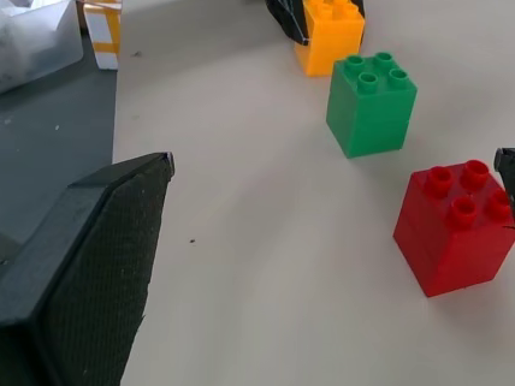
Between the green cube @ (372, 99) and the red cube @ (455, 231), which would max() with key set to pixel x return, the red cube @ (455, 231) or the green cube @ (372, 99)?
The red cube

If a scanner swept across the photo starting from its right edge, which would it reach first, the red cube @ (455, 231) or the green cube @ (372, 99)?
The red cube

